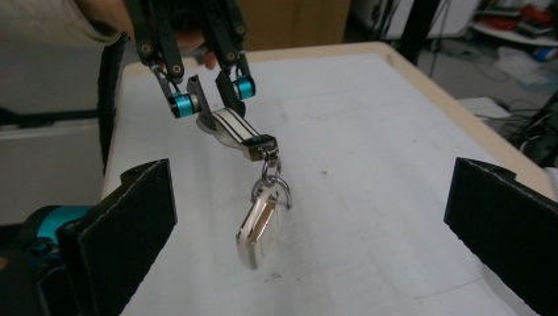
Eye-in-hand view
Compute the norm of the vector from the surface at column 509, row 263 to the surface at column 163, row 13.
Approximately 8.9 in
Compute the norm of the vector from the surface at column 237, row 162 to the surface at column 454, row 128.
Approximately 14.4 in
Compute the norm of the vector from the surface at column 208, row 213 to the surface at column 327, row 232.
Approximately 5.3 in
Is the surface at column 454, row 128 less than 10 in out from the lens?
Nope
